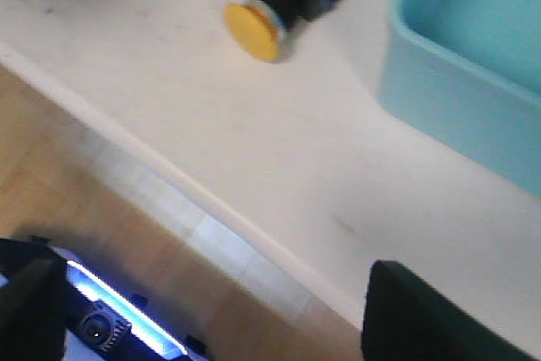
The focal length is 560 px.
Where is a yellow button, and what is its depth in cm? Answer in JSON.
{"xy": [249, 27], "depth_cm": 30.6}
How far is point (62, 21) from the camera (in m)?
0.343
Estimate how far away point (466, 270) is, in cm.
29.1
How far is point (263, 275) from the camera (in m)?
1.023
